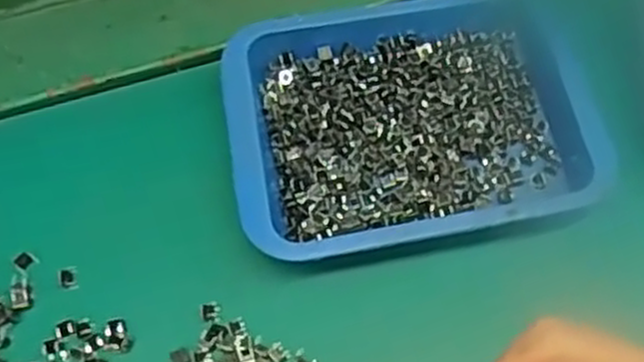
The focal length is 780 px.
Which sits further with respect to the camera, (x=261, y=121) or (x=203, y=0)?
(x=203, y=0)

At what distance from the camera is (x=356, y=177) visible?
34.0 cm

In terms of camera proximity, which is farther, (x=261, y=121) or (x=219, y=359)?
(x=261, y=121)

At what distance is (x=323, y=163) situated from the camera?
34.3 cm

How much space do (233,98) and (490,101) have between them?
116 millimetres

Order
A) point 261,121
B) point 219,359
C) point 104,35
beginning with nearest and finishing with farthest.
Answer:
1. point 219,359
2. point 261,121
3. point 104,35

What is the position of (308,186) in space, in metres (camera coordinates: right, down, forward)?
(-0.006, 0.003, 0.339)

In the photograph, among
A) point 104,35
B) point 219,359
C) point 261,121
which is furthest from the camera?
point 104,35

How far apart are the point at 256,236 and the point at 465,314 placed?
98 mm

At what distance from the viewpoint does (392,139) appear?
1.134 ft

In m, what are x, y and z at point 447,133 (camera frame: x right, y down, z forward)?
(0.056, -0.021, 0.346)

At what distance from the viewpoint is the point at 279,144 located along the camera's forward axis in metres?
0.347

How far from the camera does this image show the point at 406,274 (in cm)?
34.6

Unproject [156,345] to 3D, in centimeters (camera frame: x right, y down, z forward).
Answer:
(-6.5, 6.5, 31.9)

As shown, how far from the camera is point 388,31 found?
36.8 centimetres

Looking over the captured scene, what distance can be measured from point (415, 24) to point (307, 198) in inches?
4.03

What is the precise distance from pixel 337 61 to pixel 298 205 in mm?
77

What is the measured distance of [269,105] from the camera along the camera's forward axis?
0.355 m

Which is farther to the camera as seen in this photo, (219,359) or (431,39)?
(431,39)

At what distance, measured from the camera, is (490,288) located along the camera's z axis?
13.30 inches

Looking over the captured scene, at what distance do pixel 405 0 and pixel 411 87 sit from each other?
0.050 metres

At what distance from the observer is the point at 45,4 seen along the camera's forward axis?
402 mm

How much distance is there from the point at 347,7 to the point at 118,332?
0.592 feet
